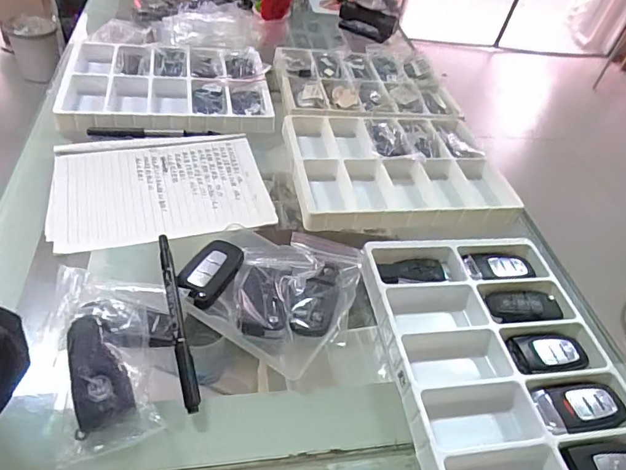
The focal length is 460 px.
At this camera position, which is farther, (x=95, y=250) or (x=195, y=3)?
(x=195, y=3)

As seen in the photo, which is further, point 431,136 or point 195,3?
point 195,3

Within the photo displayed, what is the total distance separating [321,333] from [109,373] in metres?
0.153

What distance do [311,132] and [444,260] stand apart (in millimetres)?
239

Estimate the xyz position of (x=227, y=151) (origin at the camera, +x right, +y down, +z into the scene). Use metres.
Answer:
(-0.095, -0.093, 0.514)

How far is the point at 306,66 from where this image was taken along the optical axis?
0.635 m

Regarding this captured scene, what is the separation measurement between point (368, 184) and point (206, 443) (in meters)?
0.329

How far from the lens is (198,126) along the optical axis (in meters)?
0.538

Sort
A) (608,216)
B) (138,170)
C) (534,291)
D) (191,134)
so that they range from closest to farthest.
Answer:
(534,291)
(138,170)
(191,134)
(608,216)

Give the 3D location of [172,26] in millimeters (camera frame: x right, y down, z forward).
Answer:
(-209, -311, 688)

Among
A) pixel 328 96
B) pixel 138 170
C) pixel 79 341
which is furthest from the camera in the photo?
pixel 328 96

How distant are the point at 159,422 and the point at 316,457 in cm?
10.8

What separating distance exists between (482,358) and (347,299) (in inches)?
4.76

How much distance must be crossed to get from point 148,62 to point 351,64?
0.939 feet

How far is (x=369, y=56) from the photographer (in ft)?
2.313

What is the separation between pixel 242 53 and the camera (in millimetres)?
655

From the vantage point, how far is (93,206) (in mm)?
439

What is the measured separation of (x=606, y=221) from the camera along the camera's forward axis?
1941 millimetres

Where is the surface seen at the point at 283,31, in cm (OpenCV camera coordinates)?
(-4.8, -33.1, 75.1)

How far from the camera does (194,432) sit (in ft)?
1.033

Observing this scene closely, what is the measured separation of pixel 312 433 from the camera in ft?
1.063

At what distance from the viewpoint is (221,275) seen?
386 mm
